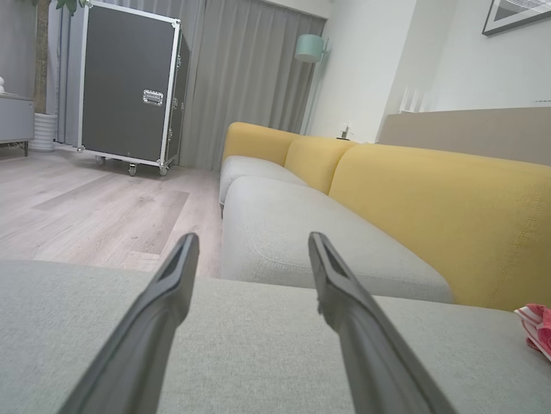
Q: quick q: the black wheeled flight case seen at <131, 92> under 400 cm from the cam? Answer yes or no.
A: yes
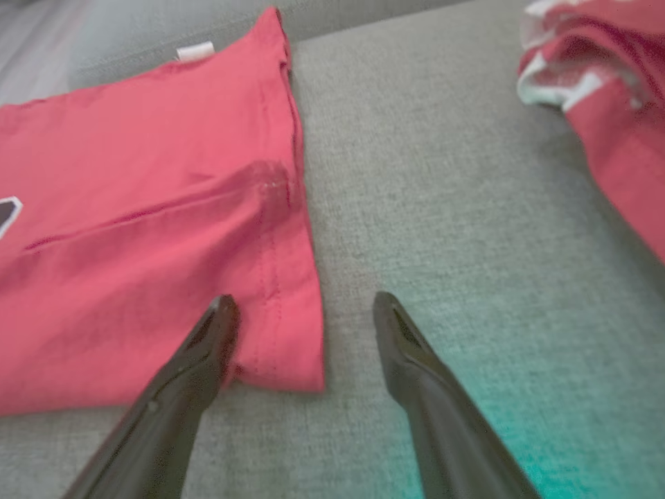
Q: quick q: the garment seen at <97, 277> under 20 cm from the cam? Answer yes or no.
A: yes
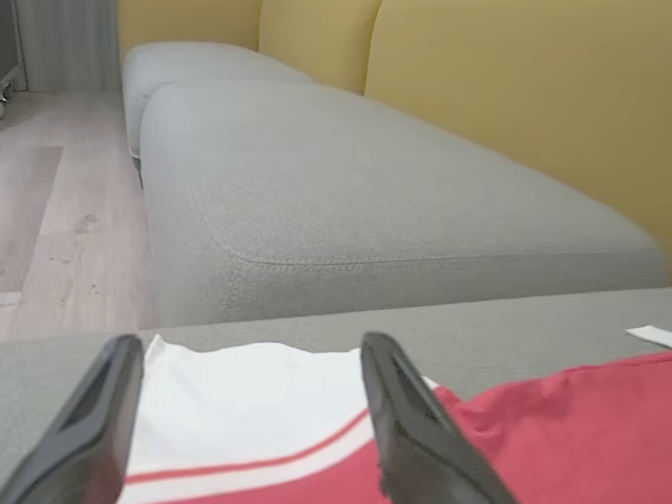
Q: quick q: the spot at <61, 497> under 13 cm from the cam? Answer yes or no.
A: yes
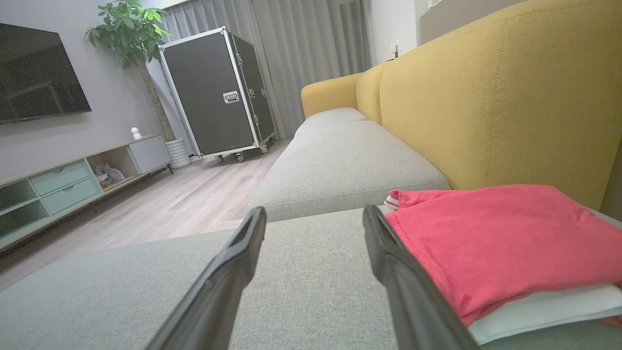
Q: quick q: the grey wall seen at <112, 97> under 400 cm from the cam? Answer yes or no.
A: yes
